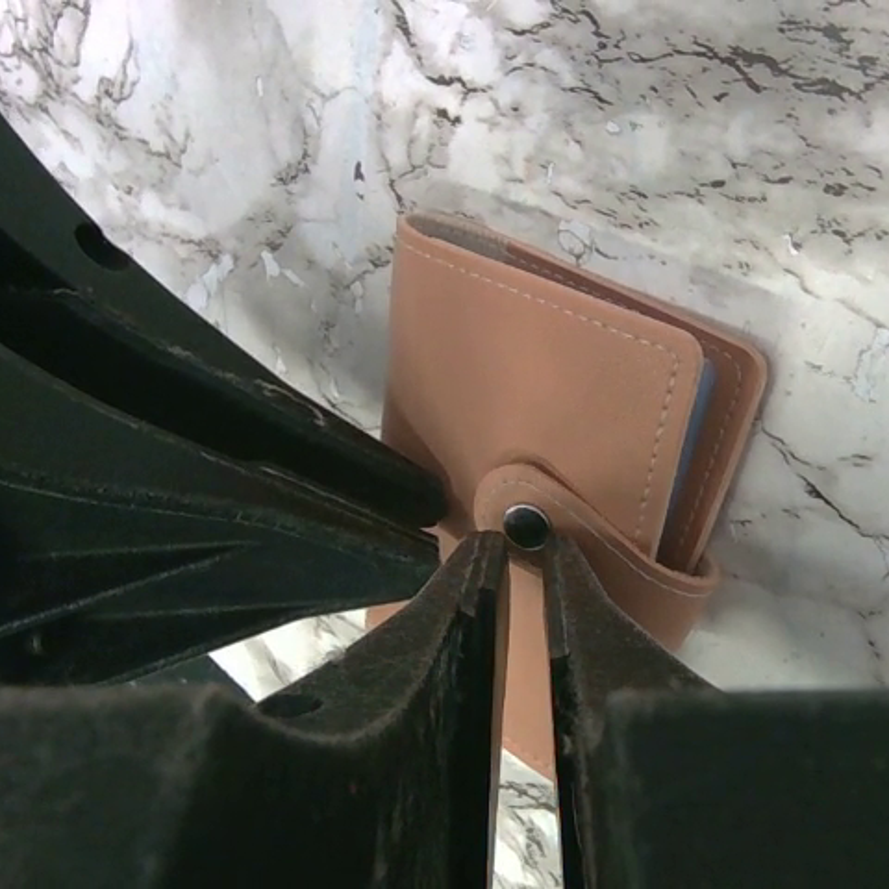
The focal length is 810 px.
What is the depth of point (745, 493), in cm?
14.6
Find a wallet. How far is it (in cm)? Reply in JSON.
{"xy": [573, 397], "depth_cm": 14.2}
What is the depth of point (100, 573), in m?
0.14
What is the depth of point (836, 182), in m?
0.12
